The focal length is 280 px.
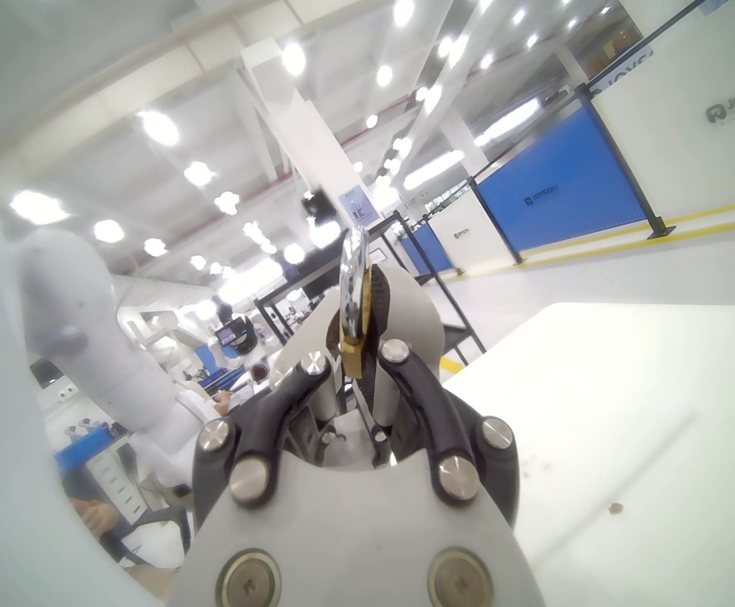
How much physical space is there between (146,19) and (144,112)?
1084 millimetres

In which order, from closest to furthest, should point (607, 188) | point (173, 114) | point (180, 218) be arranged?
point (607, 188) < point (173, 114) < point (180, 218)

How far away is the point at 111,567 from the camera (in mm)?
176

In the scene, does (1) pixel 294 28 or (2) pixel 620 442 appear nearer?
(2) pixel 620 442

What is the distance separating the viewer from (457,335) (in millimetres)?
1382

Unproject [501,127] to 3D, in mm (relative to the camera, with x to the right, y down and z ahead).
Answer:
(3161, -3858, 6425)

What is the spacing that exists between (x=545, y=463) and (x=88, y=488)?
3.528 meters

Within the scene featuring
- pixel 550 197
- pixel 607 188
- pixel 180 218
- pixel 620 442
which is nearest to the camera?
pixel 620 442

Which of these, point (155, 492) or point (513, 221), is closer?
point (155, 492)

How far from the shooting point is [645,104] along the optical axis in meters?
1.432

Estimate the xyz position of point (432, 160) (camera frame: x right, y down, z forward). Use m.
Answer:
(1.626, -3.306, 6.998)

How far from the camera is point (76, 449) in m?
2.188

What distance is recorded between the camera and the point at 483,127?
22.298 ft

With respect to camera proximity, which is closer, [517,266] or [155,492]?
[155,492]

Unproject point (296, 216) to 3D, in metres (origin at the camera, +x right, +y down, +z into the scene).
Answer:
(-1.678, -1.724, 6.458)

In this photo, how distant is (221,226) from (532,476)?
23.145 ft

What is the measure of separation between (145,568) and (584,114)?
9.825 ft

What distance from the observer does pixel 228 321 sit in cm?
240.2

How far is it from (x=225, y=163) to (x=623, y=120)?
18.275 feet

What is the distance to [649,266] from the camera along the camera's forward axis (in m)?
1.554

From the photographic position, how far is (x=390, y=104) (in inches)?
228.71

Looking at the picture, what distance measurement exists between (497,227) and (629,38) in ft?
19.387

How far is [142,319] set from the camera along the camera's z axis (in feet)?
19.920
